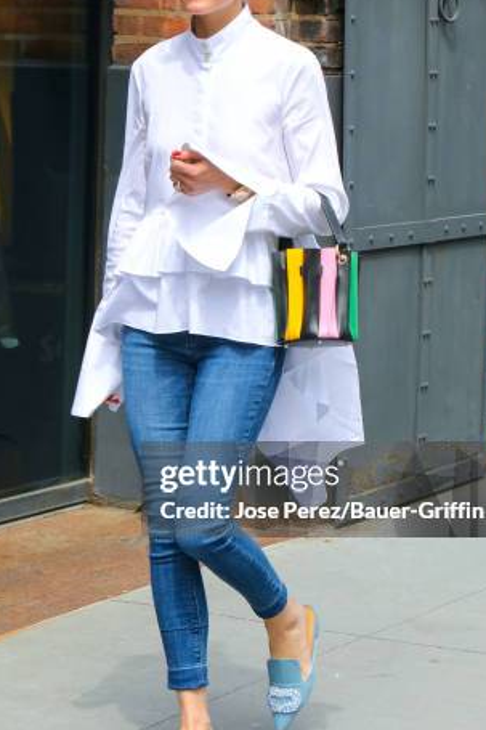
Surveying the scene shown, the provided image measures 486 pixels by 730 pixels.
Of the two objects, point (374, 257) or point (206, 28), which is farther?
point (374, 257)

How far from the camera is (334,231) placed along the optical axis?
7.93 m

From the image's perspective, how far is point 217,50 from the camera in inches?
313

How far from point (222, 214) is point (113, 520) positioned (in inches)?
177

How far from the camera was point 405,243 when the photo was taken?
12577mm

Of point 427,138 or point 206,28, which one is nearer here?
point 206,28

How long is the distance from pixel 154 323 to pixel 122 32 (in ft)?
14.4

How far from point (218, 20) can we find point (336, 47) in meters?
4.08

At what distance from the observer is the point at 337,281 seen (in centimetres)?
797

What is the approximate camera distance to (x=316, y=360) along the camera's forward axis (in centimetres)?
819

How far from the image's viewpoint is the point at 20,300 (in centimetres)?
1217

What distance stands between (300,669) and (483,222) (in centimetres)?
531

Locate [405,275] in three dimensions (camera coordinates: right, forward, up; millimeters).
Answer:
(609, 12688, 338)

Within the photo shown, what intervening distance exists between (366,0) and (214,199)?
4336mm

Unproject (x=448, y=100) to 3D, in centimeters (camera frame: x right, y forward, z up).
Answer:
(79, 1296, 102)

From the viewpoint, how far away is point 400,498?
13.0 meters

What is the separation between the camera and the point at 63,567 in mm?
11292

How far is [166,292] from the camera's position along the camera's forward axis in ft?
25.8

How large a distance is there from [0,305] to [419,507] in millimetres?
1976

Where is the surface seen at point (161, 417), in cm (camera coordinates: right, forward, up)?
(-19, 786, -12)

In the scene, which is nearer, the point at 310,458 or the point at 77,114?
the point at 310,458
